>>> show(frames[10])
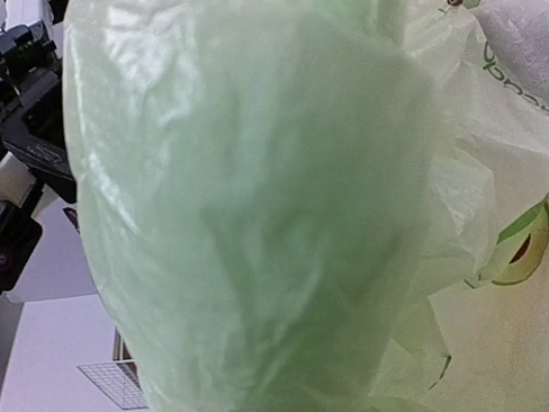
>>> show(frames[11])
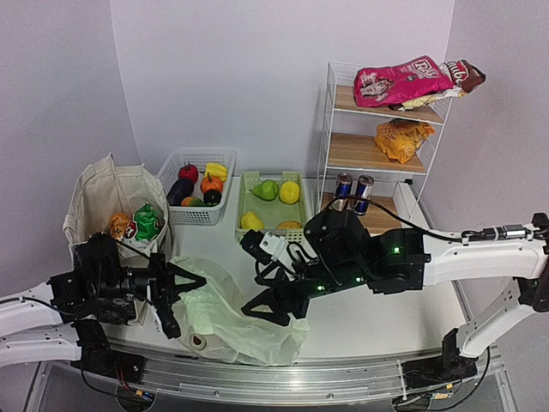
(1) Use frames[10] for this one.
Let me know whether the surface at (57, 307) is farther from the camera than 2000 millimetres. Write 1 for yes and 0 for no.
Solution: 0
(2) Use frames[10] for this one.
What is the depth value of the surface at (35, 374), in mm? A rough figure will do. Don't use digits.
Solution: eight hundred twenty-four millimetres
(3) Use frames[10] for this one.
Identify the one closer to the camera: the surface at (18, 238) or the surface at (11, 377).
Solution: the surface at (18, 238)
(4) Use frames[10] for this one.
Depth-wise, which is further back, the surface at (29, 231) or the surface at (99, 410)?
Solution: the surface at (99, 410)
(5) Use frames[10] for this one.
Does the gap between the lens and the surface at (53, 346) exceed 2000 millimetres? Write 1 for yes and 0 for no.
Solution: 0
